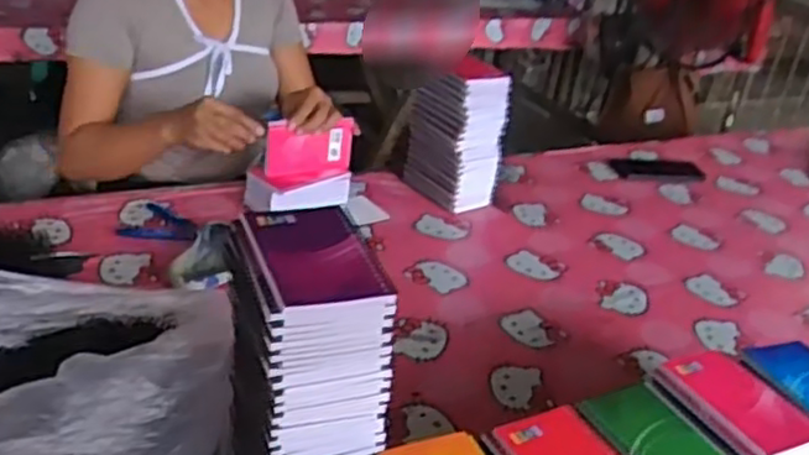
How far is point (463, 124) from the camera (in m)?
1.276
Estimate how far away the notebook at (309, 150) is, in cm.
122.4
